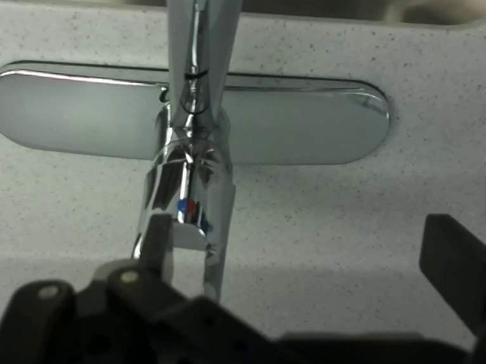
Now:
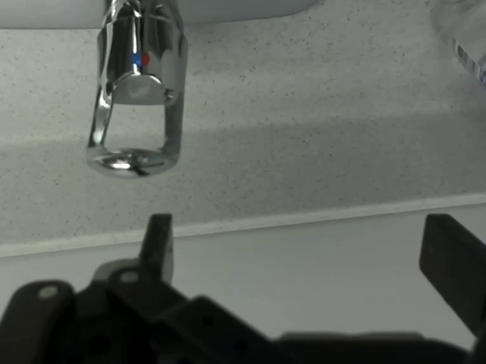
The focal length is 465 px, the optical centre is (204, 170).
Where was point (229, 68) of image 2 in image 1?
[274, 207]
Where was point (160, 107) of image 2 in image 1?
[200, 253]
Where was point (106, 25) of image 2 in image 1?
[157, 165]
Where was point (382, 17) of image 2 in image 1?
[438, 173]
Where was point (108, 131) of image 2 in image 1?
hidden
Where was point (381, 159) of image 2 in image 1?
[435, 322]
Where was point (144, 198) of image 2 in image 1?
hidden
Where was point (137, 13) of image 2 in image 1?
[188, 157]
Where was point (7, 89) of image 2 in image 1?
[51, 205]
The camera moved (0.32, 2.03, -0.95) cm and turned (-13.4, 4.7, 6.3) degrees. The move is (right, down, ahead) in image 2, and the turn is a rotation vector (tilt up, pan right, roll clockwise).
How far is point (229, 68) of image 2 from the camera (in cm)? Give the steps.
In image 1: (274, 207)
Lens distortion: small
With the camera's turn undone = (274, 207) rotated by (13.4, -4.7, -6.3) degrees = (233, 92)
Shift in y = 92 − 68 = 24 px
Pixels from centre = 92 − 170 = -78 px
Depth = (focal length × move down − pixels from centre × move ahead) / shift = (465 × 2.03 − (-78) × (-0.95)) / 24 = (943.95 − 74.1) / 24 = 869.85 / 24 = 36.2 cm
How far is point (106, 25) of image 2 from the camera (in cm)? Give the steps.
In image 1: (157, 165)
Lens distortion: small
With the camera's turn undone = (157, 165) rotated by (13.4, -4.7, -6.3) degrees = (110, 61)
Shift in y = 61 − 25 = 36 px
Pixels from centre = 61 − 170 = -109 px
Depth = (focal length × move down − pixels from centre × move ahead) / shift = (465 × 2.03 − (-109) × (-0.95)) / 36 = (943.95 − 103.55) / 36 = 840.4 / 36 = 23.3 cm
